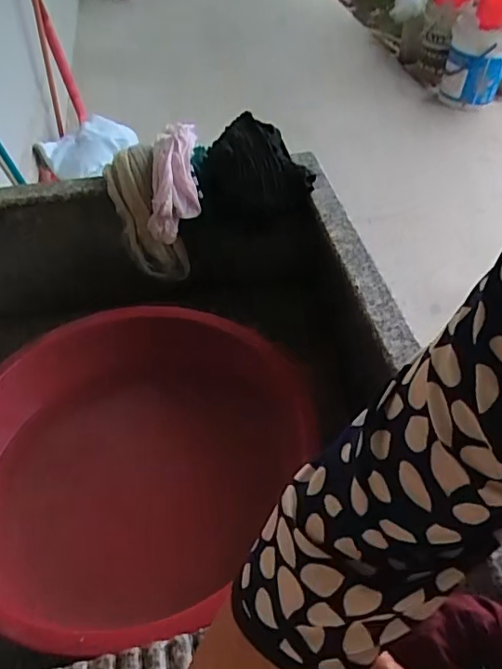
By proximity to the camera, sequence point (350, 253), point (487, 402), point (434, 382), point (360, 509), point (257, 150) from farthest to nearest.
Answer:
point (257, 150) → point (350, 253) → point (360, 509) → point (434, 382) → point (487, 402)

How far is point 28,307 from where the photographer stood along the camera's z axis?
2.745 feet

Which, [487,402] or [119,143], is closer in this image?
[487,402]

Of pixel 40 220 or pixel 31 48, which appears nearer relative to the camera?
pixel 40 220

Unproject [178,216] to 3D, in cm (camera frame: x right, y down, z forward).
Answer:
(-8.9, -14.4, 65.4)

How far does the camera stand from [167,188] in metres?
0.633

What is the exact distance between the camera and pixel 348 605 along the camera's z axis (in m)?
0.247

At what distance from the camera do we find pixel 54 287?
2.710 feet

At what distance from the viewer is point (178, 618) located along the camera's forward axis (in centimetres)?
43.6

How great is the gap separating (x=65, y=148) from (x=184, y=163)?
1.048 meters

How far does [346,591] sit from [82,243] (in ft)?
2.109

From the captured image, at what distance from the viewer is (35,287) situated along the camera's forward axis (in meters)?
0.815

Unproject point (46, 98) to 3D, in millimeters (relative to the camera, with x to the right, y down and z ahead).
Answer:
(-707, -813, 1856)

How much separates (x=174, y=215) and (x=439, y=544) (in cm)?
51.1

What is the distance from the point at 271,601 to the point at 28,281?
0.667 m

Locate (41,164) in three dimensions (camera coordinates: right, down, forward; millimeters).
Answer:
(-609, -493, 1563)

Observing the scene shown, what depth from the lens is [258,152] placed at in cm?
68.1

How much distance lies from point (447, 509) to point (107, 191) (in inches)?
23.20

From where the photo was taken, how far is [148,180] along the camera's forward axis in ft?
2.146

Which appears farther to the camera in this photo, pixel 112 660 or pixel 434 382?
pixel 112 660

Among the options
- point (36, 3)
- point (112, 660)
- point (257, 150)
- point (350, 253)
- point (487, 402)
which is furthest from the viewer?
point (36, 3)

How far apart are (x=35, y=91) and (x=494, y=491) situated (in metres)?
1.984

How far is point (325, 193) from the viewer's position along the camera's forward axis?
26.67 inches
